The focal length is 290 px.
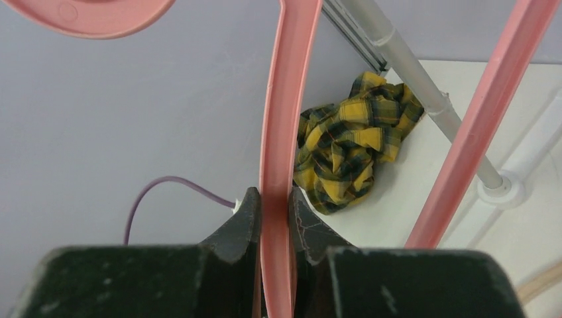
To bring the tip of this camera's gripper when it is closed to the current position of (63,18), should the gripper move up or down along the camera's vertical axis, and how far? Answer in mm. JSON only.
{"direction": "up", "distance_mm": 67}

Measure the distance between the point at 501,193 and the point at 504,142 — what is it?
4.09 inches

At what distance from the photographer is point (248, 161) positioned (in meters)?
0.747

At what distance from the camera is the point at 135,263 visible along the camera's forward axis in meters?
0.034

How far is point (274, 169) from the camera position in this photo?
0.419 feet

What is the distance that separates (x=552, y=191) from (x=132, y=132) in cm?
73.3

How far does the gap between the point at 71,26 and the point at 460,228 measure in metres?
0.553

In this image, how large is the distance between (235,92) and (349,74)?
0.337 m

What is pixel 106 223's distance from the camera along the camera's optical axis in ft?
2.074

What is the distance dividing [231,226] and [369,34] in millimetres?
225

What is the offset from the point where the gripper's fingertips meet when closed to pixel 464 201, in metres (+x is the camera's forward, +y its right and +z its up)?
(0.342, 0.322, -0.054)

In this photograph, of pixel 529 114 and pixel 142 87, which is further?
pixel 142 87

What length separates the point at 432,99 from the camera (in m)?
0.299

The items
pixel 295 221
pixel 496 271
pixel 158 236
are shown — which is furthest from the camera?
pixel 158 236

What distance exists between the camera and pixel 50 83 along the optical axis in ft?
1.663

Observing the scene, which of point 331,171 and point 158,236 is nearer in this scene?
point 331,171

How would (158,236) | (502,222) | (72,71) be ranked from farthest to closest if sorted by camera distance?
1. (158,236)
2. (72,71)
3. (502,222)

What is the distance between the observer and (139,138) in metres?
0.606

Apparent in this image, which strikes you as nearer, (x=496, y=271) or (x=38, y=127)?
(x=496, y=271)

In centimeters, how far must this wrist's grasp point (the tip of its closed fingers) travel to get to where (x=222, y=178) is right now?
59.8

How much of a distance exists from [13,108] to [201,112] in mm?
325

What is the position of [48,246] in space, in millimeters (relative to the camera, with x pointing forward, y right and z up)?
(592, -481, -181)

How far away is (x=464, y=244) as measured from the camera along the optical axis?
1.511ft

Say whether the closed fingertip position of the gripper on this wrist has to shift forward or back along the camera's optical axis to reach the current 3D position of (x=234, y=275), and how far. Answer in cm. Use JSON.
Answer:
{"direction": "back", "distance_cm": 10.2}

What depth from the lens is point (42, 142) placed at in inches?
20.86

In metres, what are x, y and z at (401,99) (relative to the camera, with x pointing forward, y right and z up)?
(0.663, 0.282, 0.142)

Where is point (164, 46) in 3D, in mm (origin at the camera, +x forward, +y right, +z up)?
(570, -231, 227)
